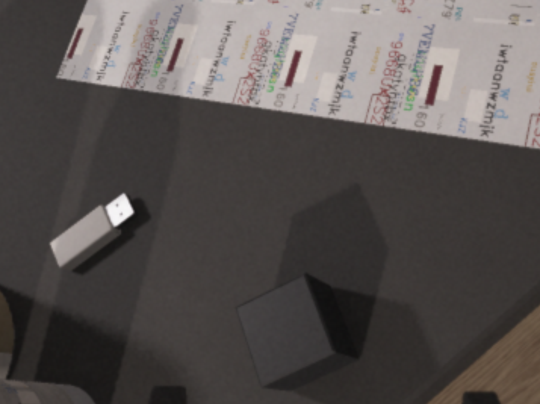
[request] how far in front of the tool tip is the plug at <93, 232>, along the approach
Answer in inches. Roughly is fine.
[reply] 6 in.
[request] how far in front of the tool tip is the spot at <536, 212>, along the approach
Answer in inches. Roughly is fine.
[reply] 4 in.
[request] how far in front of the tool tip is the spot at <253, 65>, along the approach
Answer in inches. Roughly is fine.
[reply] 8 in.
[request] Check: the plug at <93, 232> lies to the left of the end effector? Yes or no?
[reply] Yes.
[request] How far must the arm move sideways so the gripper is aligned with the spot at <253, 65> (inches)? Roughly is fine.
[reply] 1 in to the left.
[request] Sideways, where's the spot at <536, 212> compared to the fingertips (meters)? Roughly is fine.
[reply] 0.09 m to the right.
